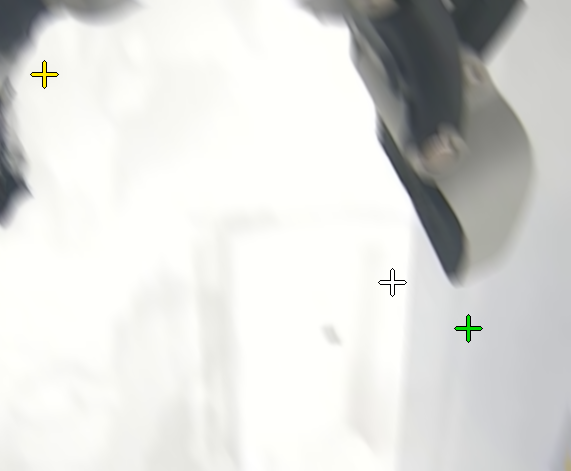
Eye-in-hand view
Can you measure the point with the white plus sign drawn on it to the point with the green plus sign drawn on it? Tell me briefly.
About 125.6 centimeters.
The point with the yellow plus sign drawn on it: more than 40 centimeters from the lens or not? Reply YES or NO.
NO
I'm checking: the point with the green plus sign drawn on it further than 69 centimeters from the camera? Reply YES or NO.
YES
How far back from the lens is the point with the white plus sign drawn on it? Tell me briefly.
Approximately 40.2 centimeters.
